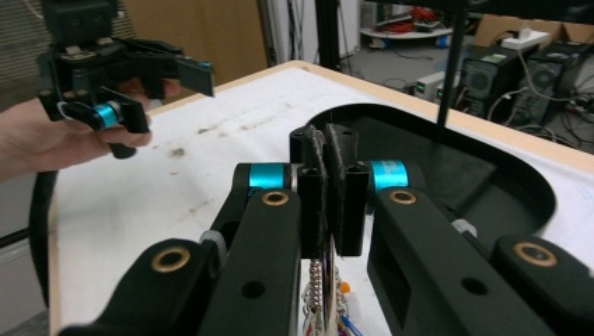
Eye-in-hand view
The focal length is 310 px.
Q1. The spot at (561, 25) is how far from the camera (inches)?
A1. 72.4 inches

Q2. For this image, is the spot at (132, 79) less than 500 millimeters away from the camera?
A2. yep

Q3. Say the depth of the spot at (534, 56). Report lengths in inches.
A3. 54.1 inches

